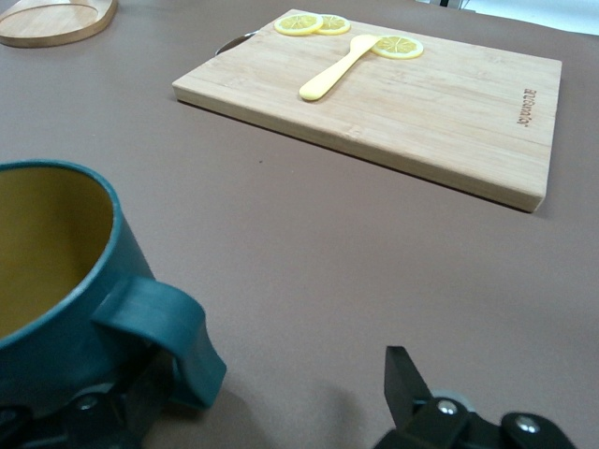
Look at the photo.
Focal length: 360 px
Camera depth of the dark teal cup relative to the rectangular wooden cutting board @ (459,116): closer.
In image coordinates, the dark teal cup lies on the following side of the gripper: left.
If the rectangular wooden cutting board @ (459,116) were picked up and set down at the dark teal cup, it would have traveled across the image to the left.
The vertical direction in the picture that takes the rectangular wooden cutting board @ (459,116) to the dark teal cup is down.
